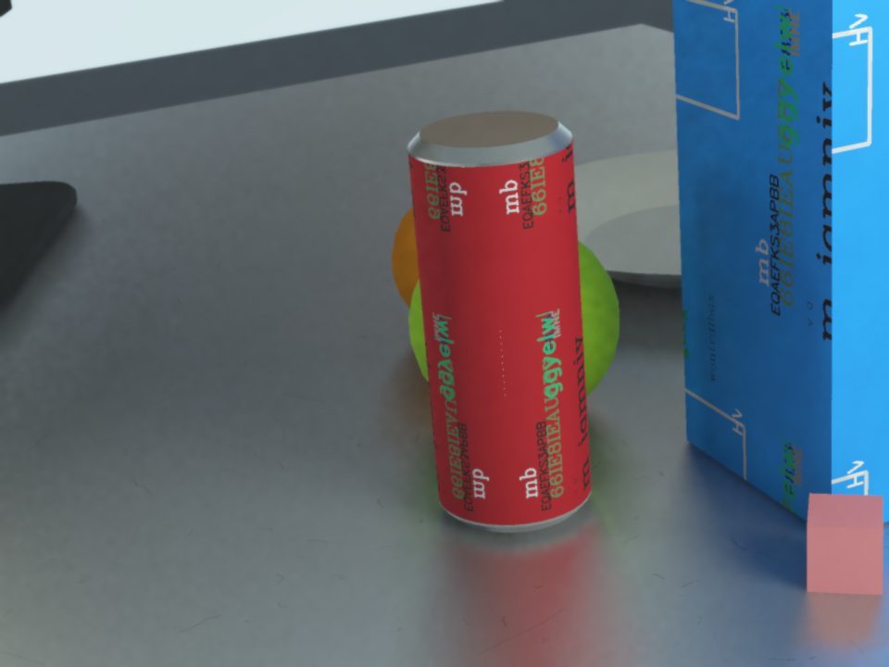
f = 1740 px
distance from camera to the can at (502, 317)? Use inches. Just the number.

21.8

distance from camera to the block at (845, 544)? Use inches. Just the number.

20.7

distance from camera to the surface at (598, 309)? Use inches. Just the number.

25.3

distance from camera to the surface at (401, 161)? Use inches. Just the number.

40.7

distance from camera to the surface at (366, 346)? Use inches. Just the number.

29.9

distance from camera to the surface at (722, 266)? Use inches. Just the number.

23.3

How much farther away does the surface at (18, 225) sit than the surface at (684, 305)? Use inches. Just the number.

12.5

